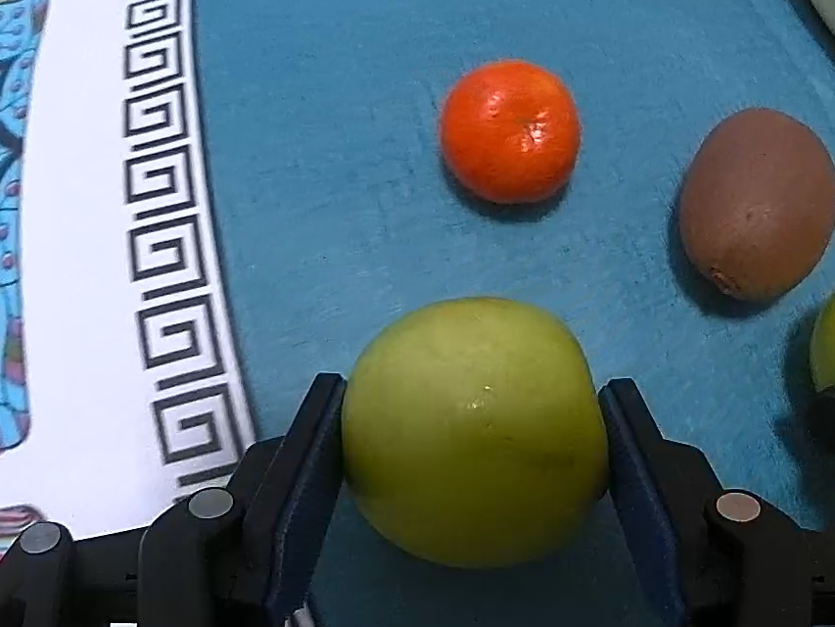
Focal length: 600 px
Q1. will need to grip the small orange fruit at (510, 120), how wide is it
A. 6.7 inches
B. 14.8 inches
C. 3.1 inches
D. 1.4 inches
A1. D. 1.4 inches

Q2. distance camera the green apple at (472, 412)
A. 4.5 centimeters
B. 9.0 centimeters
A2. B. 9.0 centimeters

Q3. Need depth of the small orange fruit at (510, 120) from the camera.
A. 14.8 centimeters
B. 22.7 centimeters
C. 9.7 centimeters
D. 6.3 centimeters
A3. A. 14.8 centimeters

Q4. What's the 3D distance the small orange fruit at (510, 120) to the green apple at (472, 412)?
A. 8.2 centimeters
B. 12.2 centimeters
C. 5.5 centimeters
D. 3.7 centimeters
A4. A. 8.2 centimeters

